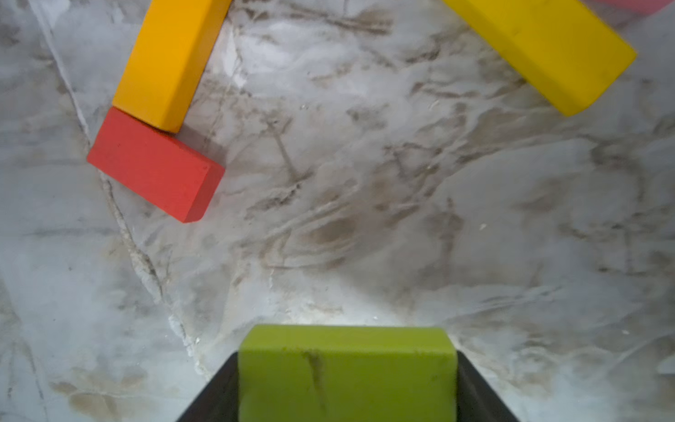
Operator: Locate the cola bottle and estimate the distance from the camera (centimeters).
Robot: Cola bottle not visible.
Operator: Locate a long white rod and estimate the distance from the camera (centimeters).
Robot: Not in the image.
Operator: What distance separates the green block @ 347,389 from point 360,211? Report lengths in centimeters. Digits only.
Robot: 8.3
